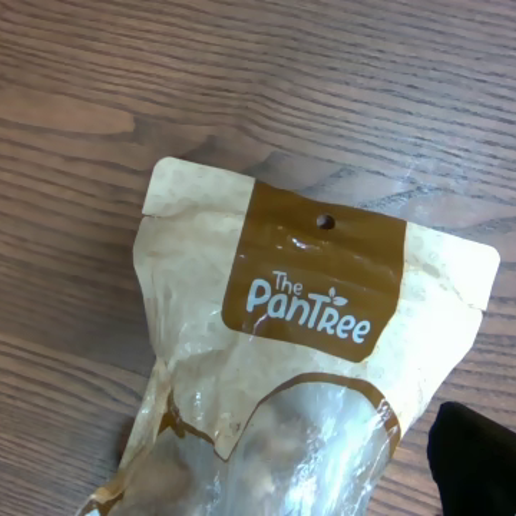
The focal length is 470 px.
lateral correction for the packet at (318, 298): right by 5 centimeters
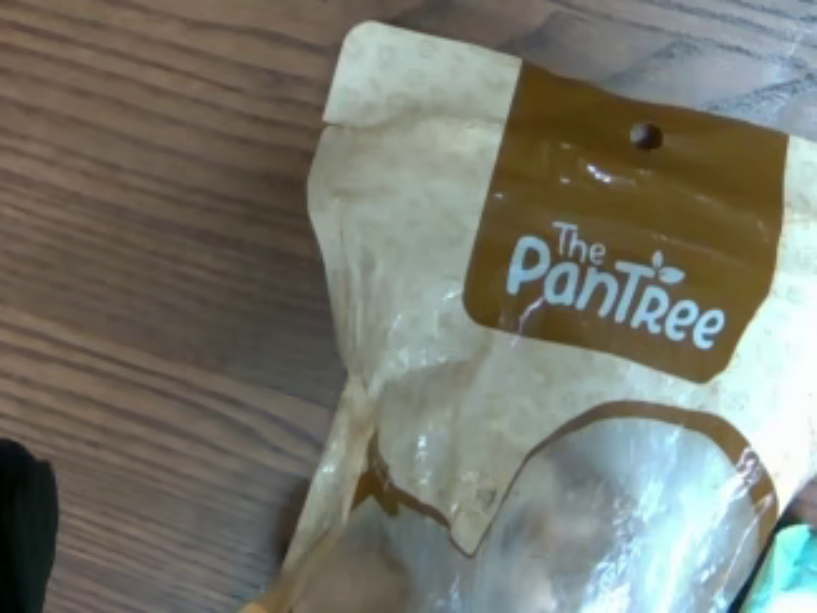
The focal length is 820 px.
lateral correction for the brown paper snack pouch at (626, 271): right by 4 centimeters
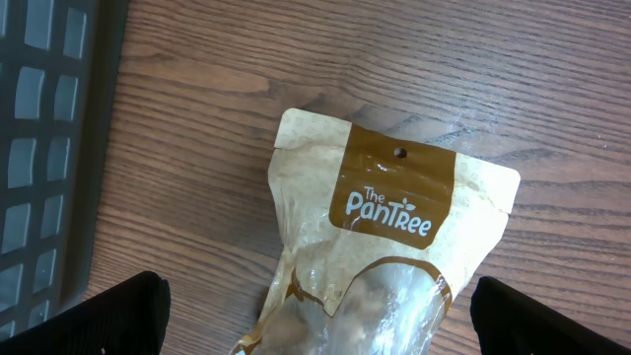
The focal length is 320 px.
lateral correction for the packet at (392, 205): right by 4 centimeters
